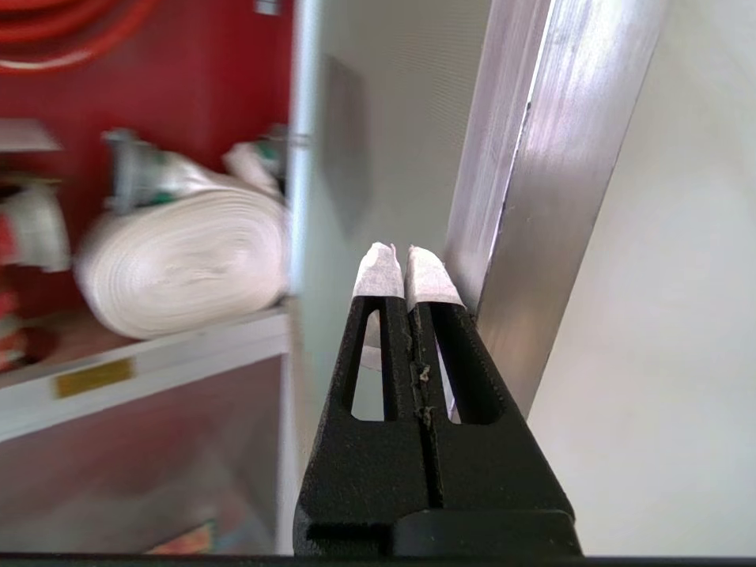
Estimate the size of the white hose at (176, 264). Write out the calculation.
Physical span ≈ 27.6 cm
Edges: (82, 291), (285, 234)
Span in pixels = √((285 - 82)² + (291 - 234)²) = 211 px
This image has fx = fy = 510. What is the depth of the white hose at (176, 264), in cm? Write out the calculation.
Depth = focal length × physical span / span in pixels = 510 × 27.6 / 211 = 66.7 cm
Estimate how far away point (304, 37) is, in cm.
62.5
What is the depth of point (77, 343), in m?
0.671
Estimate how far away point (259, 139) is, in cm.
78.4
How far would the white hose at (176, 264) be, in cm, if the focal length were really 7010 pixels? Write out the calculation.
Depth = focal length × physical span / span in pixels = 7010 × 27.6 / 211 = 916.9 cm
